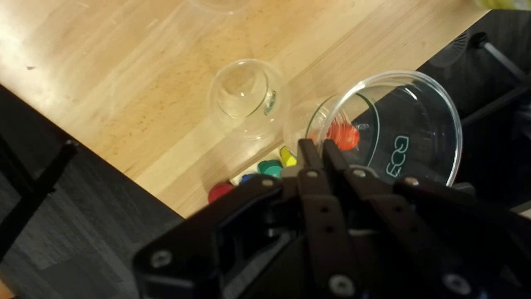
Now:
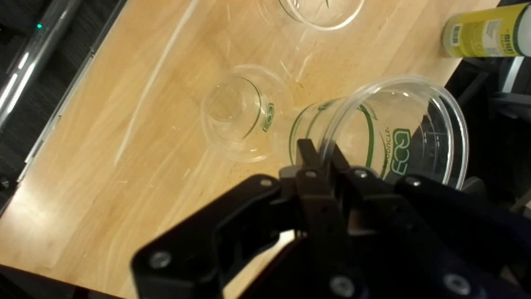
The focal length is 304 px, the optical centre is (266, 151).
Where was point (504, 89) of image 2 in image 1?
out of view
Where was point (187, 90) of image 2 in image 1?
out of view
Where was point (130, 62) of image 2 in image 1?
out of view
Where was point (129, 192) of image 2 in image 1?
[89, 21]
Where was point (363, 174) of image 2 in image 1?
on the gripper
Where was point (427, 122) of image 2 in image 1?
moved
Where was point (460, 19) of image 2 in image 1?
out of view
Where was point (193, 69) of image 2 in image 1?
out of view
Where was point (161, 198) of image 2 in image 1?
[121, 40]
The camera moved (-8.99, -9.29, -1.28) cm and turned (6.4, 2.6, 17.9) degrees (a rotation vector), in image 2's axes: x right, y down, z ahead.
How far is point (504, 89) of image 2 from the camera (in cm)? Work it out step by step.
Same point in image 1: out of view, so can't triangulate
Estimated depth ≈ 151.3 cm
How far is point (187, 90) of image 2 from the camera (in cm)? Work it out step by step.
Same point in image 1: out of view, so can't triangulate
Estimated depth ≈ 37.4 cm
